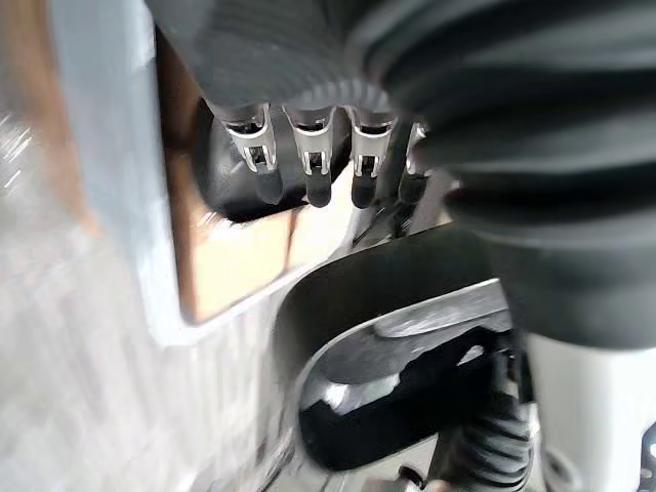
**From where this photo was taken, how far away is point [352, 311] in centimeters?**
18.7 centimeters

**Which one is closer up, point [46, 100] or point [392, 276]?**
Point [392, 276]

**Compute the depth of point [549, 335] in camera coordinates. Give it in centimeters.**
6.7 centimeters

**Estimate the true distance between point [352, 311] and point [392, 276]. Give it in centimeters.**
3.4 centimeters

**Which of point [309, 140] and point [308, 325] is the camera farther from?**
Point [308, 325]

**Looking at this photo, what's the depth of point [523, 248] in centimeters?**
6.0 centimeters

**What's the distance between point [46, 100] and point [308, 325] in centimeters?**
42.0 centimeters

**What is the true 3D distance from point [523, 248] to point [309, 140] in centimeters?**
10.2 centimeters

